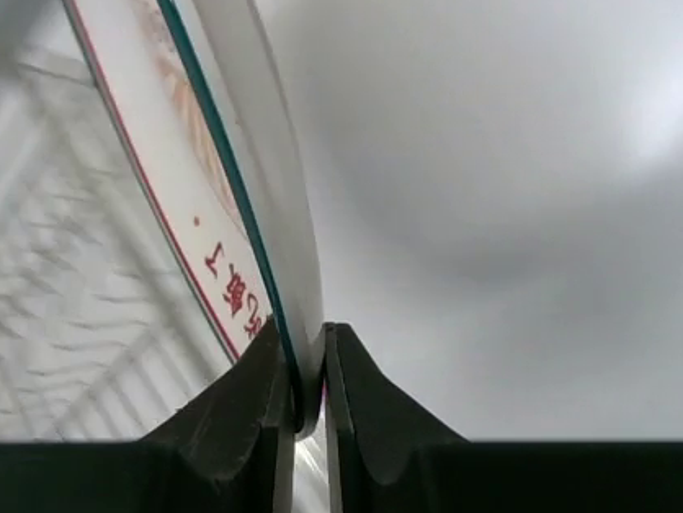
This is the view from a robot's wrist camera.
In the depth comparison of the spot at x=562, y=118 and the spot at x=93, y=435, the closer one is the spot at x=562, y=118.
From where the picture was taken, the spot at x=92, y=322 is about 20.8 inches away.
Along the camera's viewing axis, the spot at x=348, y=252 is 15.8 inches out.
